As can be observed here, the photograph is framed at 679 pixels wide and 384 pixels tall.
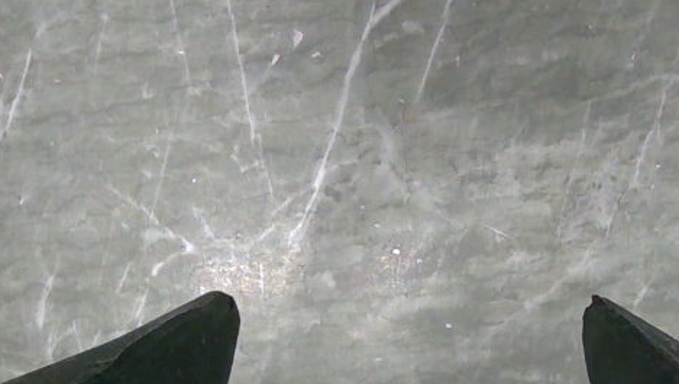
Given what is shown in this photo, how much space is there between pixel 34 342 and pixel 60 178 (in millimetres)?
82

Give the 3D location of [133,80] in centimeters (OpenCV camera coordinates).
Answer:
(-8.5, -4.6, 28.2)

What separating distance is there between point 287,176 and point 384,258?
0.057 meters

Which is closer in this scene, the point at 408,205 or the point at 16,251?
the point at 408,205

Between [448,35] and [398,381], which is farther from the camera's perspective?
[398,381]

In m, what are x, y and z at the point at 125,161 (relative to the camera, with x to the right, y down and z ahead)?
(-0.092, -0.013, 0.290)

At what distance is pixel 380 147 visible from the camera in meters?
0.277

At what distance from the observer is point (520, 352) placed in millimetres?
292

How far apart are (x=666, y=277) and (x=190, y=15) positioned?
243 millimetres

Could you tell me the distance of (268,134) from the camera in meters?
0.281

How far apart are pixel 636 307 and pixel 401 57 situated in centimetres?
16.2

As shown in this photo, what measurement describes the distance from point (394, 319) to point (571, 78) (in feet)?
0.446

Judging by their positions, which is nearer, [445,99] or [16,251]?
[445,99]

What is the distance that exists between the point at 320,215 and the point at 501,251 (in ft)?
0.278

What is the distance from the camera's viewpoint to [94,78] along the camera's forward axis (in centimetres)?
28.3

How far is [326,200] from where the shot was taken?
28.5 cm

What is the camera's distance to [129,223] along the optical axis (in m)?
0.296

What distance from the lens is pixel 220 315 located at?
0.141 metres

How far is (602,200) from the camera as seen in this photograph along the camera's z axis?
0.893ft

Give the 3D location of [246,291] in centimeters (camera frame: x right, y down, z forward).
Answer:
(-4.2, 4.7, 29.8)

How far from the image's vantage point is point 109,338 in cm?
31.0
